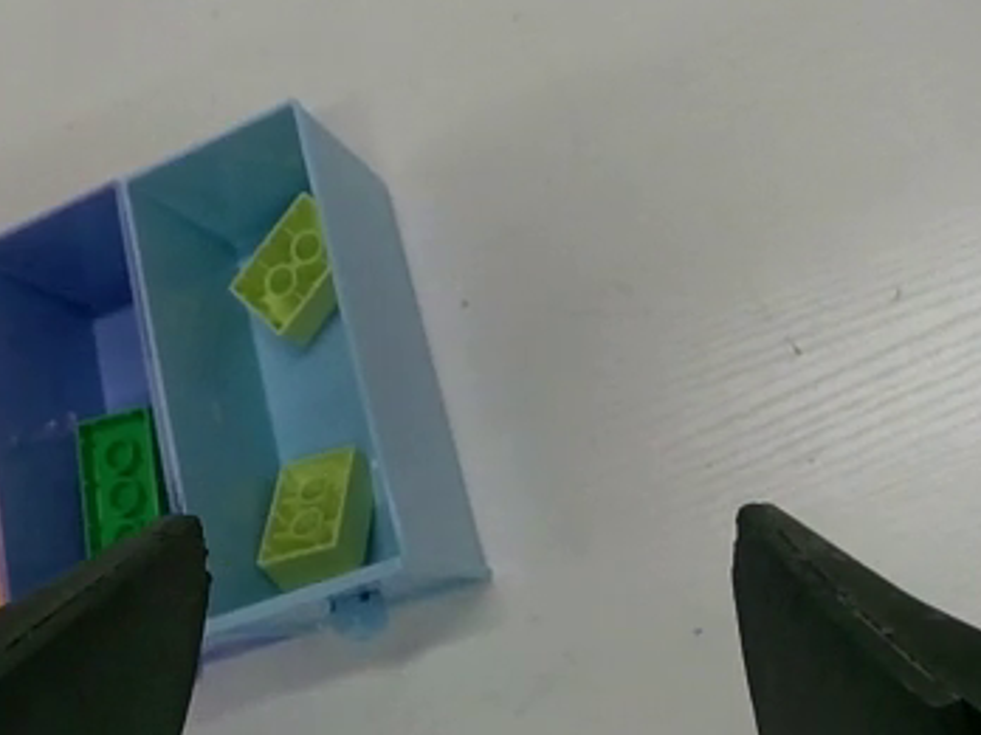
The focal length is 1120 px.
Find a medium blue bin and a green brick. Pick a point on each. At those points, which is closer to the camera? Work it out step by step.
Medium blue bin: pixel (102, 308), depth ≈ 47.1 cm
Green brick: pixel (317, 533), depth ≈ 39.3 cm
Depths: 39.3 < 47.1
Closer to the camera: green brick
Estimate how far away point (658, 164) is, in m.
0.405
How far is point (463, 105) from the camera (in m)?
0.439
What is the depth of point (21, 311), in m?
0.432
